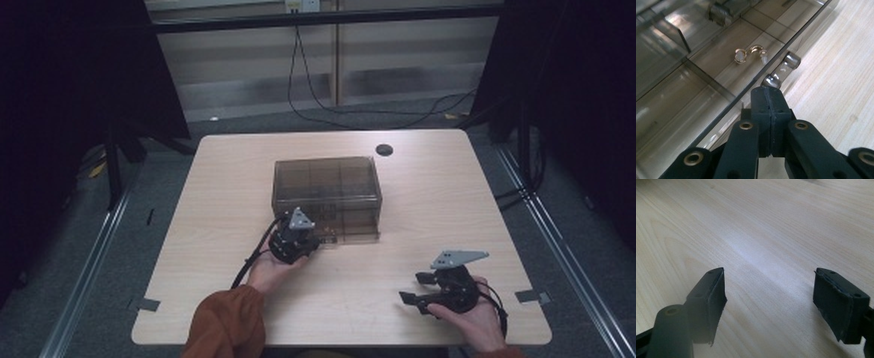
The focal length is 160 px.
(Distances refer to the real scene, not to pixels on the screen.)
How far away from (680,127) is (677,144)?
1.2 centimetres

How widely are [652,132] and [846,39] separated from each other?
0.18 meters

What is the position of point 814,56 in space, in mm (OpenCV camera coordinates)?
(53, -30, 146)

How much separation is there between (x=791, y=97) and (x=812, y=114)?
2.0 centimetres

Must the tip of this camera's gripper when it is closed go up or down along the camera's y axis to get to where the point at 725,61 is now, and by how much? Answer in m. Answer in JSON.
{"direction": "up", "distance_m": 0.032}

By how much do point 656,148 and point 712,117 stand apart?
4.2cm

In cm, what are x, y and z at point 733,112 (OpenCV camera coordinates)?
(-1.6, 1.7, 12.0)

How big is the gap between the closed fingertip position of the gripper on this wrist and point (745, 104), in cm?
1.5

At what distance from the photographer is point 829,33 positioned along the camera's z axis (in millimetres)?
159

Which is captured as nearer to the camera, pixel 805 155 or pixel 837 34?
pixel 805 155

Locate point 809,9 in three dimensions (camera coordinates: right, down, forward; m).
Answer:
(0.057, -0.085, 0.172)

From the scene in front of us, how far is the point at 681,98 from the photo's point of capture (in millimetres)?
121

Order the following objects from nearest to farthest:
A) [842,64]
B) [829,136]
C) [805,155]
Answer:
1. [805,155]
2. [829,136]
3. [842,64]

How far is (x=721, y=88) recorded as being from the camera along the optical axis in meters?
0.13

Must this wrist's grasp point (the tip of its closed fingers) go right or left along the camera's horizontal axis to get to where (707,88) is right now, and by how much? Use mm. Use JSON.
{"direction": "left", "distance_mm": 43}

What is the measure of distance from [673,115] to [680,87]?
0.02 m

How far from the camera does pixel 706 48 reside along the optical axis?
143 millimetres

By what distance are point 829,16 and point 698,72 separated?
0.474 feet

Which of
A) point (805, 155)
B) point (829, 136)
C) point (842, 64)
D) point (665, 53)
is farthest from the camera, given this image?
point (842, 64)

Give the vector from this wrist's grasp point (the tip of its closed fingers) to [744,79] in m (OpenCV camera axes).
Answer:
(-0.014, -0.016, 0.018)

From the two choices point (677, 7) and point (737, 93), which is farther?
point (737, 93)

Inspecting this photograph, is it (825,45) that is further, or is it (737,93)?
(825,45)

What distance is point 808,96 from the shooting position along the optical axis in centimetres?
12.9

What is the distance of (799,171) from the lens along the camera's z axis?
6.4 centimetres

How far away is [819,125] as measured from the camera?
0.392 feet

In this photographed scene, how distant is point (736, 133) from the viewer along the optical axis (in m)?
0.06

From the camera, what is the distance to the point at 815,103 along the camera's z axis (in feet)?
0.42
